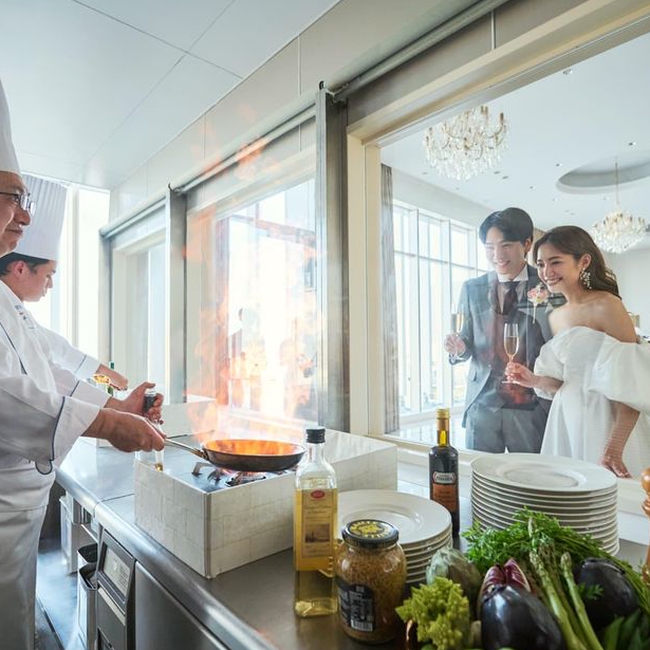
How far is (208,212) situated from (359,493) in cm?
205

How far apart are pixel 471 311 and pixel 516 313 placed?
141mm

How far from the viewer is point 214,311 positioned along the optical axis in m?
2.66

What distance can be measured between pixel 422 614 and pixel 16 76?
2.53 m

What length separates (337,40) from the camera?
1.55 metres

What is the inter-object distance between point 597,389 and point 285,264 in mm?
1373

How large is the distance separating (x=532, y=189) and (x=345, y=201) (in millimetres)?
655

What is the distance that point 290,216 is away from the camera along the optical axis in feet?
6.96

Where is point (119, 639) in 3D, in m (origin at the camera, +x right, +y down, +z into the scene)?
(-0.51, 0.78, 1.13)

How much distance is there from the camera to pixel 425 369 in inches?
60.9

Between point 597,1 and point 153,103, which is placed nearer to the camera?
point 597,1

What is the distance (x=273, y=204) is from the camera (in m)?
2.24

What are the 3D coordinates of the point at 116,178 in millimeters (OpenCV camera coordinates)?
(-1437, -1013, 3200)

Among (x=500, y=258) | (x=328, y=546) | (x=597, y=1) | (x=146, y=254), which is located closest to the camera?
(x=328, y=546)

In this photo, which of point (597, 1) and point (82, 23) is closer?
point (597, 1)

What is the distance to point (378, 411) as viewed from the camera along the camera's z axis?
167 centimetres

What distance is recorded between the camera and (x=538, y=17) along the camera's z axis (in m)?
1.11

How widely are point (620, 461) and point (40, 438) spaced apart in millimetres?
1338

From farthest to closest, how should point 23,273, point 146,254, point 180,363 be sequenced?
1. point 146,254
2. point 180,363
3. point 23,273

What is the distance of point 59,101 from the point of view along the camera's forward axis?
2.25 metres

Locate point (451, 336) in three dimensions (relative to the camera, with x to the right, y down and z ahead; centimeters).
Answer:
(40, 4, 143)

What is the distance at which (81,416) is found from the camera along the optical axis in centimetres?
104

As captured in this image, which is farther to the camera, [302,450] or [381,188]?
[381,188]
